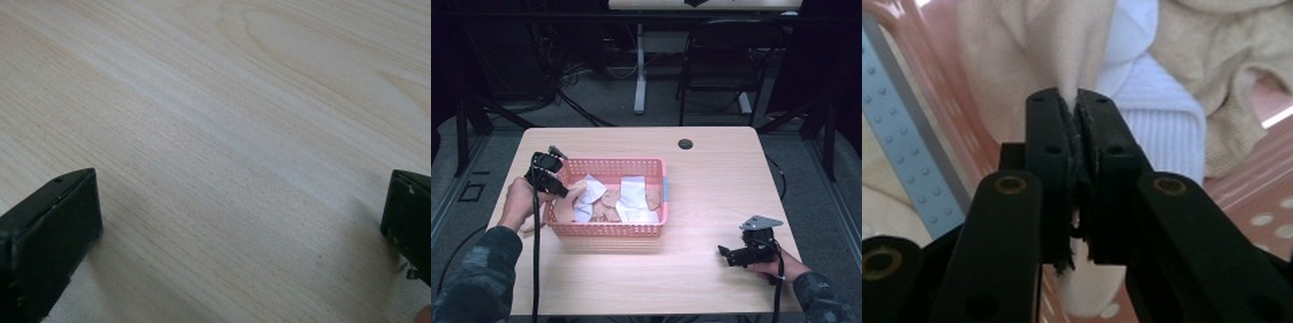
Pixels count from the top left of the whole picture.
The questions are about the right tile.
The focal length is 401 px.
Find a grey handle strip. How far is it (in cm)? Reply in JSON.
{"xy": [883, 121], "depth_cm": 10.4}
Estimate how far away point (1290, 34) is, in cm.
18.0
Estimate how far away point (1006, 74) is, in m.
0.157
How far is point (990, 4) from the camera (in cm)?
15.1
